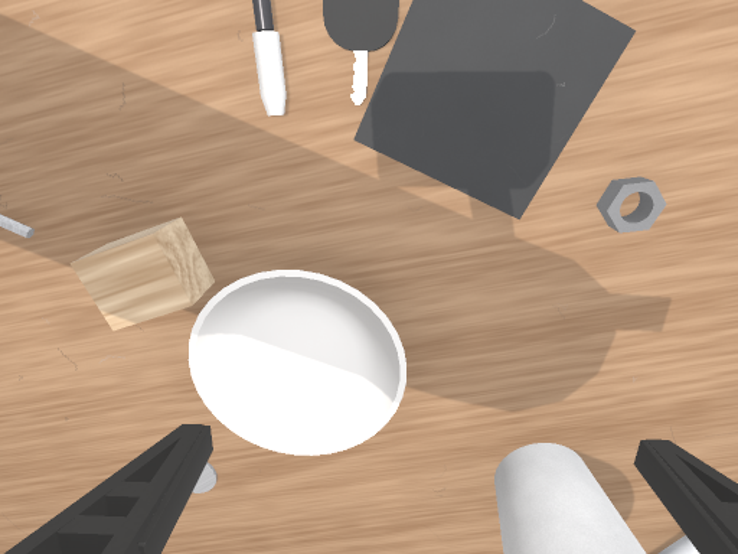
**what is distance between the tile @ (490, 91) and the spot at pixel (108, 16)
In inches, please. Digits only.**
5.7

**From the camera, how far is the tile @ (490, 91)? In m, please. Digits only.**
0.160

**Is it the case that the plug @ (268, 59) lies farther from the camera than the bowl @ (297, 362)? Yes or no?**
No.

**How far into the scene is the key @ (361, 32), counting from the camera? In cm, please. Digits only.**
15.8

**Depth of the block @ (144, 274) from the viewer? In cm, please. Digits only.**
17.6

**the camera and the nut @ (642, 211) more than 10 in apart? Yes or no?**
No.

